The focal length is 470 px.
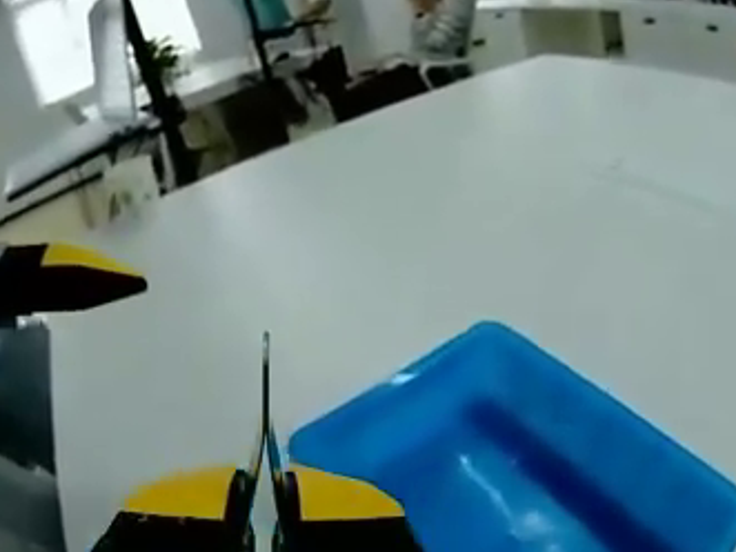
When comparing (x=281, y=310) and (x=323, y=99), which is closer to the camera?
(x=281, y=310)

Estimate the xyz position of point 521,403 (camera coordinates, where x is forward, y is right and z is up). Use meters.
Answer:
(0.227, 0.081, -0.065)

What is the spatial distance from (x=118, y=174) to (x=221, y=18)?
3.687 metres

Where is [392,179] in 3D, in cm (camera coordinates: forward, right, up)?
(54.6, 3.1, 11.2)

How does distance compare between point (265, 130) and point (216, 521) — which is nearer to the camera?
point (216, 521)

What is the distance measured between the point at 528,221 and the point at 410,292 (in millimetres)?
140

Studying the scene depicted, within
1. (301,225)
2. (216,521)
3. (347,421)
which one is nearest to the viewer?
(216,521)

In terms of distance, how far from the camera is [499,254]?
37.9 cm

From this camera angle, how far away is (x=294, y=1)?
162.7cm

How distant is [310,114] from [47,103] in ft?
7.887

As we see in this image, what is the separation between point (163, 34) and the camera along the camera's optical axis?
3252mm

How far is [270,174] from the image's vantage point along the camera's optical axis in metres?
0.646

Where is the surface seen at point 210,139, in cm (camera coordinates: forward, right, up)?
(248.3, -88.4, 78.3)

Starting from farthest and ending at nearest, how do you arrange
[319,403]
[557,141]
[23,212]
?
1. [23,212]
2. [557,141]
3. [319,403]

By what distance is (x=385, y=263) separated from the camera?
40.0cm

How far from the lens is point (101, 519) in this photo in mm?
212

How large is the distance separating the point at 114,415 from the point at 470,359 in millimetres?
240

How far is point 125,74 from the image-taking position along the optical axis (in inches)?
23.91

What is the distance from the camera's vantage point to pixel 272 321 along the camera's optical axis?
35.8 cm

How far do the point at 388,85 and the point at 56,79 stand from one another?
282.8 centimetres

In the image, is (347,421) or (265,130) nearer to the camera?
(347,421)

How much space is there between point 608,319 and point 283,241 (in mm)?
312

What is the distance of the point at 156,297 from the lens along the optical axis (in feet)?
1.364
